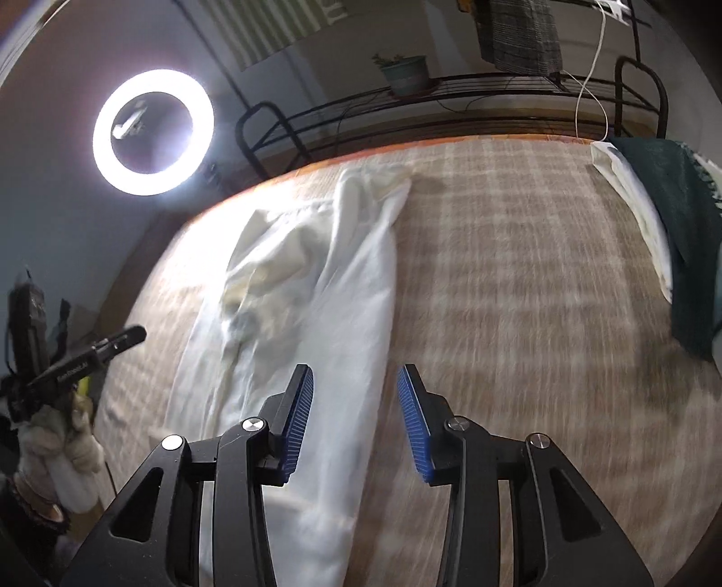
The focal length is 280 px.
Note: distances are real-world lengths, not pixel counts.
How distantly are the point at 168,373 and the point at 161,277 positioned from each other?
9.91 inches

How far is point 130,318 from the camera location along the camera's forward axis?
403 millimetres

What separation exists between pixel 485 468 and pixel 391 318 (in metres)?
0.12

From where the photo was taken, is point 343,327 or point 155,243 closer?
point 343,327

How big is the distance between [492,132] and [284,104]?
0.96 metres

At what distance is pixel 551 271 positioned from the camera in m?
0.15

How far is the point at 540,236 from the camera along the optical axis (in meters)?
0.17

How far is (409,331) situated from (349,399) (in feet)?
0.18

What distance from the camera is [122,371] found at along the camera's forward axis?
31.2 cm

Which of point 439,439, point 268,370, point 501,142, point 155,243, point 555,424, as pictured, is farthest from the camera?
point 155,243

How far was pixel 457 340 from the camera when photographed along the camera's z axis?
15.5 cm

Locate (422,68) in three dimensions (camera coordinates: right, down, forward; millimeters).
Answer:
(189, -665, 578)

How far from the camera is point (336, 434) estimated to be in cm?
13.6

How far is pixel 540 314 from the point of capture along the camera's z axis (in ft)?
0.46

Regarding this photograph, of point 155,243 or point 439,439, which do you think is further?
point 155,243

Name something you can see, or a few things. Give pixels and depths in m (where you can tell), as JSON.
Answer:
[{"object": "potted plant", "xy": [406, 72], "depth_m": 0.582}, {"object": "bright ring light", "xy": [154, 131]}]

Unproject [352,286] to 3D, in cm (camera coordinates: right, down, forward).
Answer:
(-0.3, -1.0, 19.4)

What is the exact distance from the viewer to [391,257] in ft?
0.65
